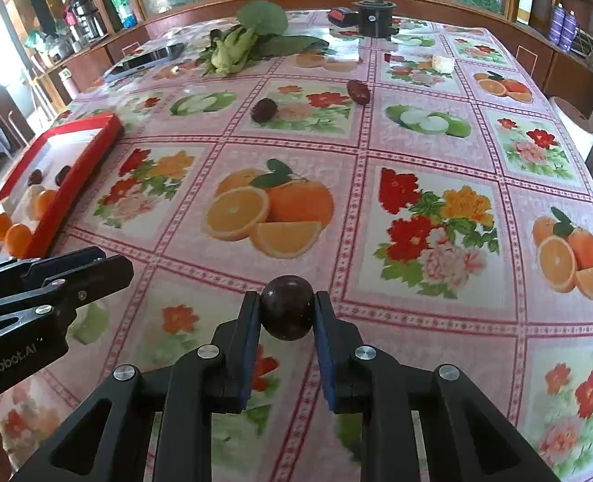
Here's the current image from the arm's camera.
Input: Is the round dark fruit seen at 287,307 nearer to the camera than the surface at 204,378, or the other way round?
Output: the surface at 204,378
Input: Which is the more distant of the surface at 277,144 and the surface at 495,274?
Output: the surface at 277,144
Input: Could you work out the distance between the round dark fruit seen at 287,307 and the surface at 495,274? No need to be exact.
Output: ~13 centimetres
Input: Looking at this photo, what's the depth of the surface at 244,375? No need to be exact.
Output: ~7 centimetres
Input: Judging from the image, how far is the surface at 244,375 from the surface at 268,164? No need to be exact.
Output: ~17 centimetres
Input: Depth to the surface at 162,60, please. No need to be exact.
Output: ~38 centimetres
